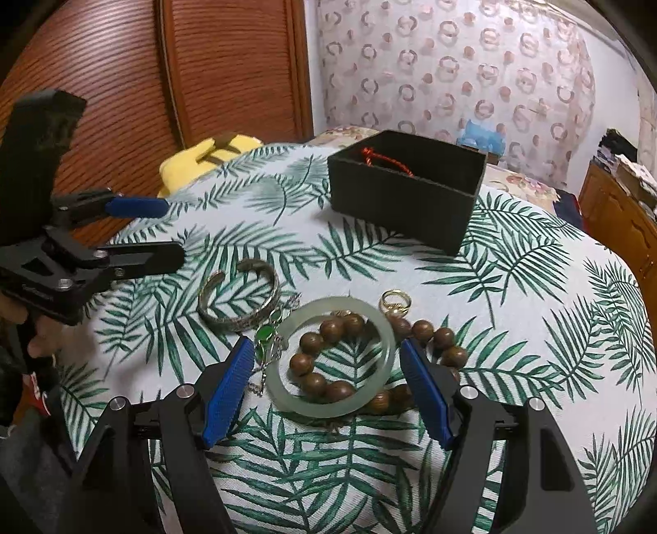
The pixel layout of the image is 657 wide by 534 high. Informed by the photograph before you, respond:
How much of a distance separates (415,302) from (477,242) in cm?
9.9

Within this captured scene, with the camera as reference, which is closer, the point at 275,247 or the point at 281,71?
the point at 275,247

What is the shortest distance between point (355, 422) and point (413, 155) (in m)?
0.279

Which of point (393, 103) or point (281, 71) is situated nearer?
point (281, 71)

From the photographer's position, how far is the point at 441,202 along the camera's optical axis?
166mm

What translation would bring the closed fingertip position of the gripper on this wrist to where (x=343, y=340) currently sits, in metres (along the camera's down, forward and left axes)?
(0.001, 0.018, -0.008)

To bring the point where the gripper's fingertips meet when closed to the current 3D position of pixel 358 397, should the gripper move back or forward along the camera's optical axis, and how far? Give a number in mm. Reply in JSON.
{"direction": "back", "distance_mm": 24}

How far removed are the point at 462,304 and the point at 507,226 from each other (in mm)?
134

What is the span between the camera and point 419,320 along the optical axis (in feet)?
0.460

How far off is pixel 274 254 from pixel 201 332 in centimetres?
8.6

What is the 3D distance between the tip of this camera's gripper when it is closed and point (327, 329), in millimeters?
14

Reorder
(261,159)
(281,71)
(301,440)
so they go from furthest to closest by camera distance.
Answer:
1. (281,71)
2. (261,159)
3. (301,440)

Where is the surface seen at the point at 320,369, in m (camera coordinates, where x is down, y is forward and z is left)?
(0.052, 0.135, 0.004)

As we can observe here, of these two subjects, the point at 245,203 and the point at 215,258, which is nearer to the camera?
the point at 215,258

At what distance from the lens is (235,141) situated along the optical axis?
2.138 feet

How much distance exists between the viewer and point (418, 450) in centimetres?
9.9

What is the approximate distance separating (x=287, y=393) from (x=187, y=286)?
12.9 centimetres

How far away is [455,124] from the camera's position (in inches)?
59.76

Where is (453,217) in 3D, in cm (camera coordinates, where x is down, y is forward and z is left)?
(-4.4, 16.8, -9.4)

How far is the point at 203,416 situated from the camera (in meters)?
0.064

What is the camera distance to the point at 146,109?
1.759 feet

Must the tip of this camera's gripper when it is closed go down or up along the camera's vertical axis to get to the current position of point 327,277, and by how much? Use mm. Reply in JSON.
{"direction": "up", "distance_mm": 36}

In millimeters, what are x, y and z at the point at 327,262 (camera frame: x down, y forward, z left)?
(-11, 194, 0)

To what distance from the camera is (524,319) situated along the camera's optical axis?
14.1cm

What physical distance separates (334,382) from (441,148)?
10.36 inches

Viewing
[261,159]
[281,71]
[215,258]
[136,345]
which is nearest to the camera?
[136,345]

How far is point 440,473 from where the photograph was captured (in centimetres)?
8.8
